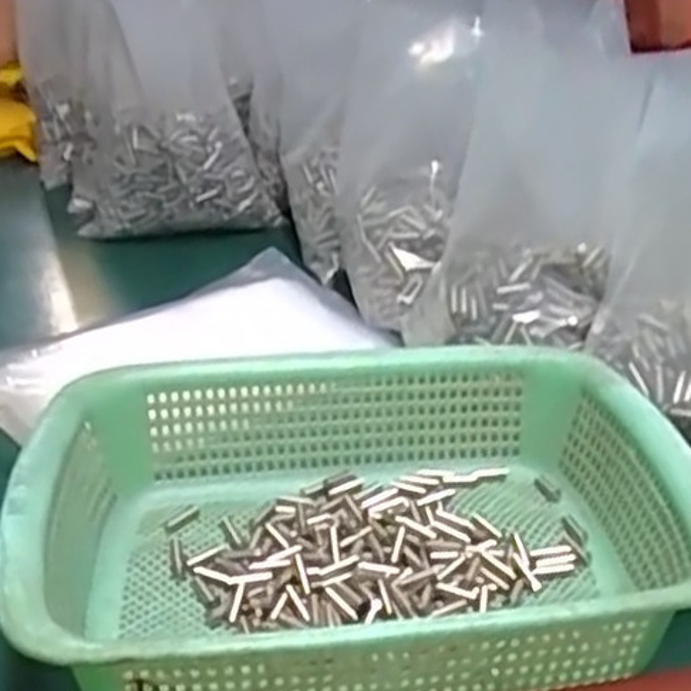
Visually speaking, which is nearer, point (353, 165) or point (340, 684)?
point (340, 684)

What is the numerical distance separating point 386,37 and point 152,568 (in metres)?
0.429

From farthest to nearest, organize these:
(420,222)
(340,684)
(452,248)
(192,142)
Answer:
(192,142) → (420,222) → (452,248) → (340,684)

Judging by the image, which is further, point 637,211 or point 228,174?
point 228,174

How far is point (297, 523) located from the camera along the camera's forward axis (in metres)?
0.498

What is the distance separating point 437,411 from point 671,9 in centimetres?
94.5

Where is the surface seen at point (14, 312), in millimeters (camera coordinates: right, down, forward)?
(-246, -24, 737)

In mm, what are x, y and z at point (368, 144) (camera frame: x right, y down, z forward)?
(17, -144, 703)

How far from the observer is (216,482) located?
1.743 ft

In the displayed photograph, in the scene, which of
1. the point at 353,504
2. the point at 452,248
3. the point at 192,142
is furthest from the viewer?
the point at 192,142

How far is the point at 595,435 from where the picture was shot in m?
0.506

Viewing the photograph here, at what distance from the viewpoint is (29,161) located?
3.369 feet

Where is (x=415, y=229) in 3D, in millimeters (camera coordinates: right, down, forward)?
(51, -83, 699)

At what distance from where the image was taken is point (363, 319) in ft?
2.357

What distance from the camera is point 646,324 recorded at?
0.531m

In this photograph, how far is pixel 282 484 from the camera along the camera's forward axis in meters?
0.533

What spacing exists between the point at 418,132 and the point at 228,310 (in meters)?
0.186

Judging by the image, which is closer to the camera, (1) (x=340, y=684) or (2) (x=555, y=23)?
(1) (x=340, y=684)

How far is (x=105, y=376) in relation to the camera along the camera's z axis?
49.7 centimetres

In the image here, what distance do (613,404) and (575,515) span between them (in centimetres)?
6.6

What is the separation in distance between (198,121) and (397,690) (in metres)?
0.567

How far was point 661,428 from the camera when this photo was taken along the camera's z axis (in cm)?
45.1

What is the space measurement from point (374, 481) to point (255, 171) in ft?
1.428
